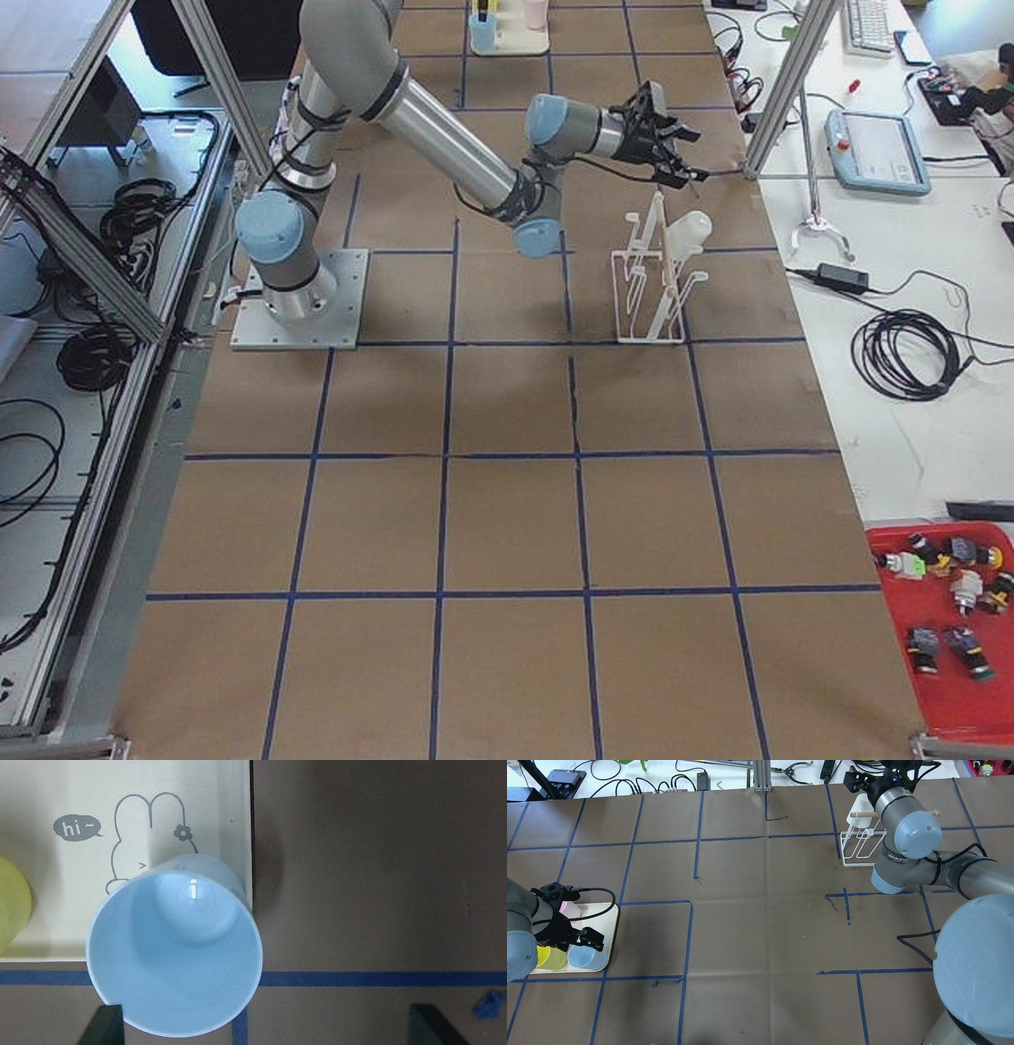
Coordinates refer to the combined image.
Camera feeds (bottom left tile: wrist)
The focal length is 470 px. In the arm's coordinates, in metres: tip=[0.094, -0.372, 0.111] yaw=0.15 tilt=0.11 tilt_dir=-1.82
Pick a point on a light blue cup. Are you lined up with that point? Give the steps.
Light blue cup: pixel (174, 946)
Spot straight below the gripper: (266, 958)
Offset right in the image ≈ -0.052 m
Offset up in the image ≈ -0.021 m, ignoring height (the point only appears above the landing spot because of the viewpoint)
Image right, in the arm's axes = (cos(yaw), sin(yaw)) = (cos(0.15), sin(0.15)) = (0.989, 0.149)
Image up, in the arm's axes = (-sin(yaw), cos(yaw)) = (-0.149, 0.989)
Move = offset right × image right + offset up × image up = -0.052 × (0.989, 0.149) + (-0.021) × (-0.149, 0.989) = (-0.048, -0.029) m
Target = tip + move = (0.094, -0.372) + (-0.048, -0.029) = (0.046, -0.401) m
Distance to move = √((-0.048)² + (-0.029)²) = 0.056 m
Lined up (within 0.02 m)? 0.056 ≥ 0.02, so no
